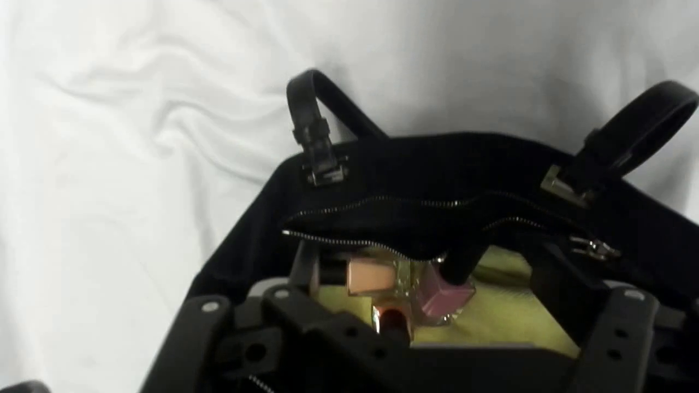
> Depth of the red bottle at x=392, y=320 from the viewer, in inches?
10 inches
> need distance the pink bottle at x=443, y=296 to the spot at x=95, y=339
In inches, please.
15 inches
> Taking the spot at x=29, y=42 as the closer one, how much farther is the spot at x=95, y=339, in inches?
4 inches
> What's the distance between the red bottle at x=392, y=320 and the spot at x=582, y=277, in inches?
6 inches
